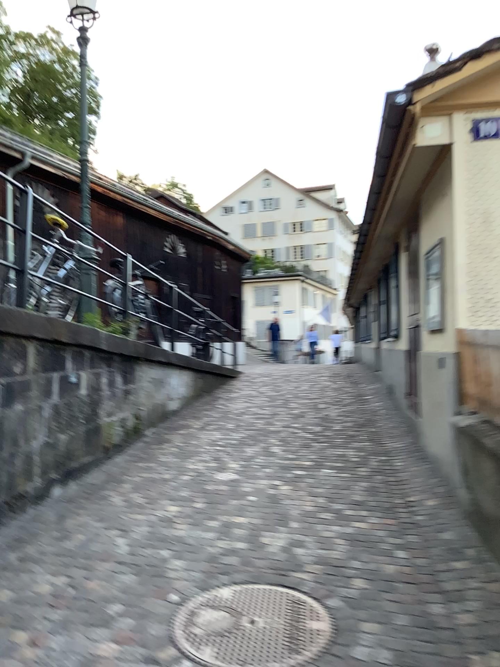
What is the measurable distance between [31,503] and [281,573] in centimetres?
201

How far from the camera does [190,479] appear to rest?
456 cm

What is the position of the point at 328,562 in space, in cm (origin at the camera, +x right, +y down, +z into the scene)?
(44, 130, 306)

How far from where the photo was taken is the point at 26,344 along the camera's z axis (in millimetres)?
3957

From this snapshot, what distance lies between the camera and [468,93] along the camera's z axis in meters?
4.03

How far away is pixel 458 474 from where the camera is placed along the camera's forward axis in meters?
3.51

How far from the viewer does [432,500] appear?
3.99 metres

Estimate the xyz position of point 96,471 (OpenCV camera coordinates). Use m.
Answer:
(-1.31, 1.24, 4.76)

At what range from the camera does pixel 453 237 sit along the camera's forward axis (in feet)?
13.6

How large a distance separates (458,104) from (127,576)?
380 cm

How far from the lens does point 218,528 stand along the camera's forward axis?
353 centimetres

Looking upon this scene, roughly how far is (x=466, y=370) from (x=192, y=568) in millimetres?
2139

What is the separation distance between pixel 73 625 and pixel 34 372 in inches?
80.4

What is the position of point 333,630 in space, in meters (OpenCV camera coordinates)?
(0.37, 1.33, 2.43)

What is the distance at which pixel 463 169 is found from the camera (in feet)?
13.2

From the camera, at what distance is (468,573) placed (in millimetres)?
2889

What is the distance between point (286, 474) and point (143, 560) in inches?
73.1

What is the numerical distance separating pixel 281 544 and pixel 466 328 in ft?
6.44
